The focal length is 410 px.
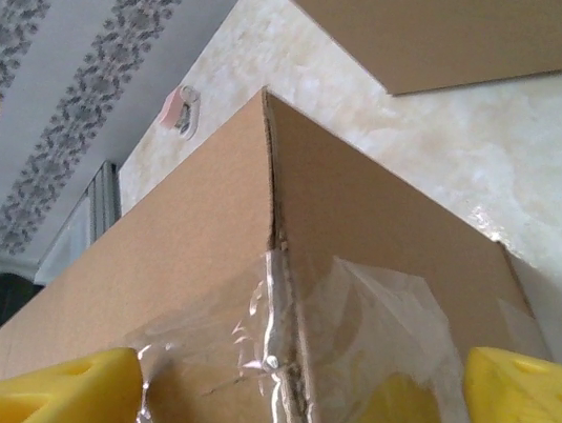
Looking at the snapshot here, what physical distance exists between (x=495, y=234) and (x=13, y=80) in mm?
664

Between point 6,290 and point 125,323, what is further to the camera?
point 6,290

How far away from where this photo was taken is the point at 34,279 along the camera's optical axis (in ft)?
2.65

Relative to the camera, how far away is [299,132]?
0.10 meters

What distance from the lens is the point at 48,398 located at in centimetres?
7.1

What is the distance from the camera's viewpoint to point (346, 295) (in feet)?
0.28

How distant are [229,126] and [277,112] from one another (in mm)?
15

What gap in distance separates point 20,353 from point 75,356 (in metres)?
0.06

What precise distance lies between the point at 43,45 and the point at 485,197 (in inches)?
24.25

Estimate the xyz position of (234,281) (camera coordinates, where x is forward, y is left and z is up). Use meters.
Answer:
(0.085, 0.009, -0.014)

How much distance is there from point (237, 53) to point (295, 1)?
11.04 inches

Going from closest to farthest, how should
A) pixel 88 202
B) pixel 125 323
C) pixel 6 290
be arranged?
pixel 125 323, pixel 6 290, pixel 88 202

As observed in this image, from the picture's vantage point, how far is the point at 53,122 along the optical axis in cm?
66.5

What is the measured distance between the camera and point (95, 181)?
2.445ft

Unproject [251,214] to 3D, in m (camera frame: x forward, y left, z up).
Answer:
(0.089, 0.006, -0.001)

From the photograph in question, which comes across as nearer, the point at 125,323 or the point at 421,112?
the point at 125,323

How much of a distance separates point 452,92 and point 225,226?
8.61 inches

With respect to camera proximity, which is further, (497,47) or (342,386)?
(497,47)

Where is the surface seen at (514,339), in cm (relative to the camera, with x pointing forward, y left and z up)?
(15.5, -9.0, -4.9)

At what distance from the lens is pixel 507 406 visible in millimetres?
75

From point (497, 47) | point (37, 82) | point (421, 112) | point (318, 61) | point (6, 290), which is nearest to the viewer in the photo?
point (497, 47)

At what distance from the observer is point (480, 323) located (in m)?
0.14

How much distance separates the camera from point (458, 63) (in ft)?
0.75
